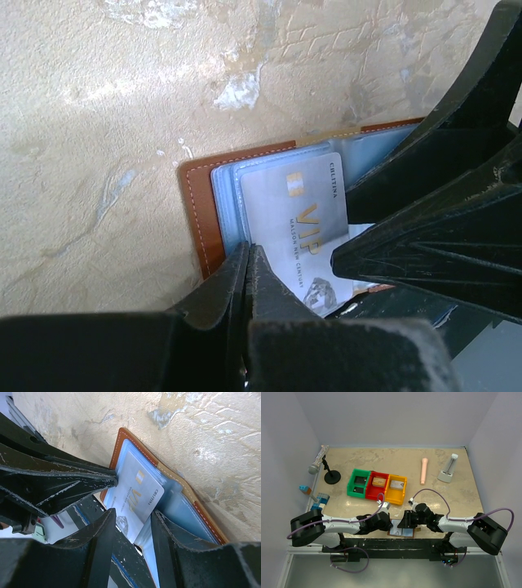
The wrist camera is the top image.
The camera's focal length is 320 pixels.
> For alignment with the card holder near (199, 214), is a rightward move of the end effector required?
Nope
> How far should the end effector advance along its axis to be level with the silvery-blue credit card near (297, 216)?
Approx. 1.6 centimeters.
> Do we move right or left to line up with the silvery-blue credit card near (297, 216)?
Right, I think.
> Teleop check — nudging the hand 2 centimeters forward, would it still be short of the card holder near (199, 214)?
Nope
